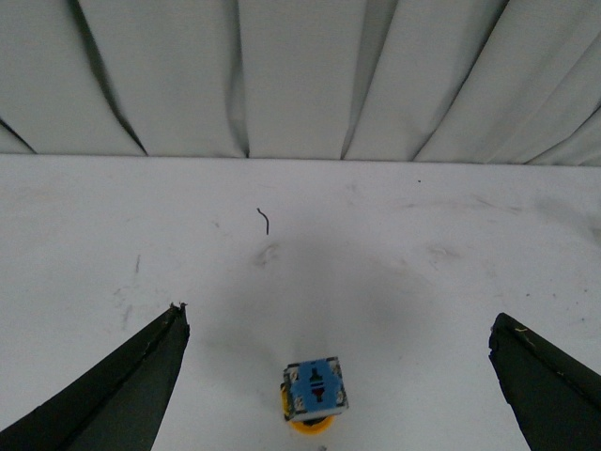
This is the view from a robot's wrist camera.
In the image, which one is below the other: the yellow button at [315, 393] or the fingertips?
the yellow button at [315, 393]

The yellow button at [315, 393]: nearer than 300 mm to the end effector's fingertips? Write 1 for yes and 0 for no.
1

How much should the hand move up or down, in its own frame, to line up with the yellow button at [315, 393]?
125 mm down

